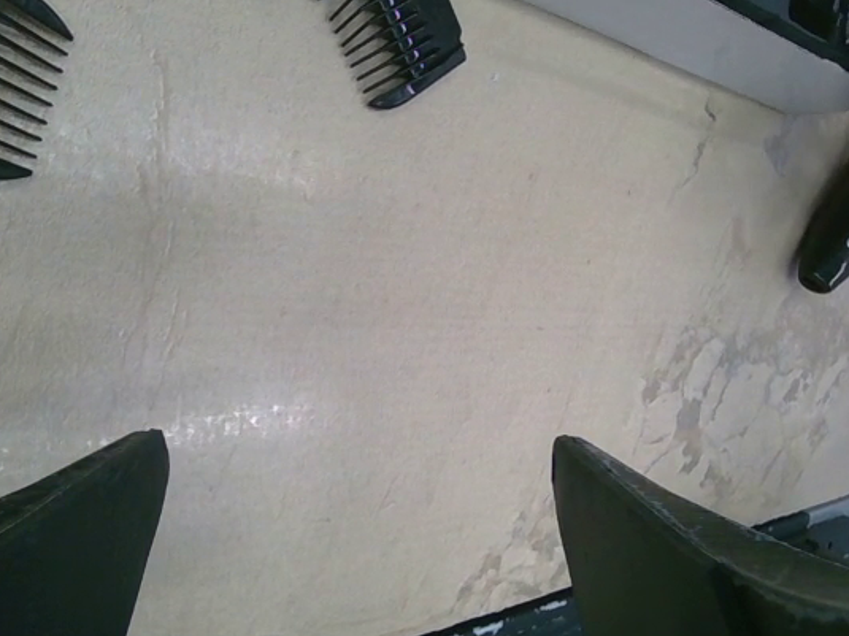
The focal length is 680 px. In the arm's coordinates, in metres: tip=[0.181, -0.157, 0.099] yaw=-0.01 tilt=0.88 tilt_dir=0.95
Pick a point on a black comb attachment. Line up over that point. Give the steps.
Black comb attachment: at (394, 19)
Spot straight below the gripper: (204, 372)
Error right in the picture ≈ 0.063 m
Error up in the picture ≈ 0.116 m
Picture right, in the arm's axes = (cos(yaw), sin(yaw)) = (cos(-0.01), sin(-0.01)) = (1.000, -0.010)
Picture up, in the arm's axes = (-sin(yaw), cos(yaw)) = (0.010, 1.000)
Move = error right × picture right + error up × picture up = 0.063 × (1.000, -0.010) + 0.116 × (0.010, 1.000) = (0.064, 0.115) m
Goal = tip + move = (0.181, -0.157) + (0.064, 0.115) = (0.245, -0.042) m
Length of the move = √(0.064² + 0.115²) = 0.132 m
Lined up before the move (within 0.02 m)? 0.132 ≥ 0.02, so no
